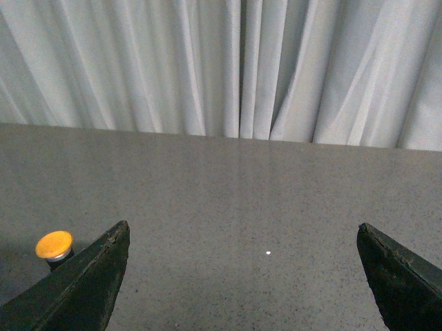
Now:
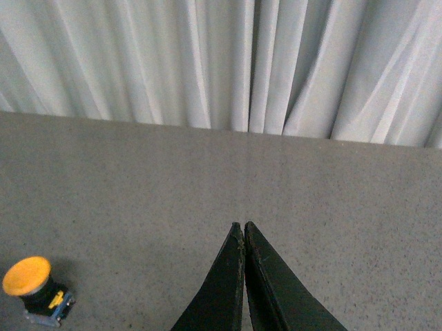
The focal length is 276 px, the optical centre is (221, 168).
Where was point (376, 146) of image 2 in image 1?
[352, 148]
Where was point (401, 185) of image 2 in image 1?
[372, 179]
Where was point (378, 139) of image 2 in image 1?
[353, 141]
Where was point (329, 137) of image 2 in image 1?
[310, 141]
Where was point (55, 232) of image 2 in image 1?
[70, 221]
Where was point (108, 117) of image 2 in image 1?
[113, 128]
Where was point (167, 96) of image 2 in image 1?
[166, 107]
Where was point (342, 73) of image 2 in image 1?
[318, 84]
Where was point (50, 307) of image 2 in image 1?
hidden
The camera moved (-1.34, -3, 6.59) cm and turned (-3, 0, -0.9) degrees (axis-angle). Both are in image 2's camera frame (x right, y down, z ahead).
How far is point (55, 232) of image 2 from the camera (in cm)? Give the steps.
Match in image 1: (70, 221)
Lens distortion: small
Without the rotation = (70, 221) rotated by (3, 0, 0.9) degrees = (71, 204)
Parallax in y = 204 - 232 = -28 px
Pixels from centre = 204 - 168 = 36 px
Depth = (focal length * move down - pixels from centre * move ahead) / parallax = (276 * (-3) - 36 * 6.59) / (-28) = (-828 - 237.24) / (-28) = -1065.24 / (-28) = 38.0 cm
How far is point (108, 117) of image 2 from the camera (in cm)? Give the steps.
Match in image 1: (113, 128)
Lens distortion: small
Without the rotation = (113, 128) rotated by (3, 0, 0.9) degrees = (113, 111)
Parallax in y = 111 - 117 = -6 px, too small to triangulate
Estimated depth: about 70.0 cm
